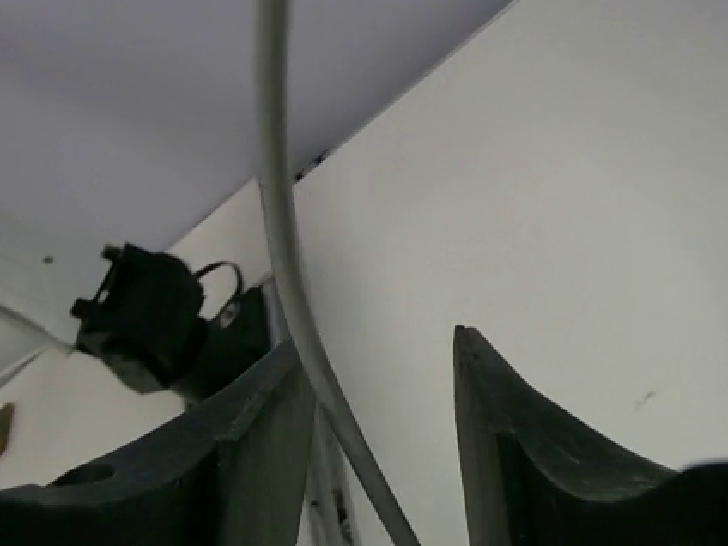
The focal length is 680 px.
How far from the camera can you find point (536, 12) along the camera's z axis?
24.00 inches

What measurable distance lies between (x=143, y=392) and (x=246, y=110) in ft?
1.104

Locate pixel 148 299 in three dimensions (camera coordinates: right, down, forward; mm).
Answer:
(-150, 18, 485)

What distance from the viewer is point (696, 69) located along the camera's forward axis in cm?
44.0

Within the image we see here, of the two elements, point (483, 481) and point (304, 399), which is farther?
point (304, 399)

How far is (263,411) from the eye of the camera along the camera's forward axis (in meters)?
0.100

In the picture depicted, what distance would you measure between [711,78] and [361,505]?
1.169 ft

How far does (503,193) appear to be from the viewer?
1.640 ft

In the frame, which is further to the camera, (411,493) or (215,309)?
(215,309)

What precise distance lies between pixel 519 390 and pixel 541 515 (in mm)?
51

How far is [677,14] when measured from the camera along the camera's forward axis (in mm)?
483

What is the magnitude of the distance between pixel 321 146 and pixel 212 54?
15.5 cm

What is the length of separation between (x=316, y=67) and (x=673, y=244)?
451 millimetres

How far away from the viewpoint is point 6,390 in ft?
3.014

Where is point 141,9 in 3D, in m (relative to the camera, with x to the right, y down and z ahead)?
(-0.211, -0.251, 0.651)

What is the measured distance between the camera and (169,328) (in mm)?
488

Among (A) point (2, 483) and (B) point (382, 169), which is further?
(A) point (2, 483)

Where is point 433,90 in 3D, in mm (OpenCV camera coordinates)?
(68, -177, 650)

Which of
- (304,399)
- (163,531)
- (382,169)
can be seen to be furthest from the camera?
(382,169)

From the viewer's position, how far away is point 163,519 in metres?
0.063

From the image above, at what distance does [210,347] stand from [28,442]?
1.266 ft

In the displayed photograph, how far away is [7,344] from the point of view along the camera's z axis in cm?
94.0

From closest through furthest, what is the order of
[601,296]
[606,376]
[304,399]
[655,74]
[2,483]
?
[304,399], [606,376], [601,296], [655,74], [2,483]
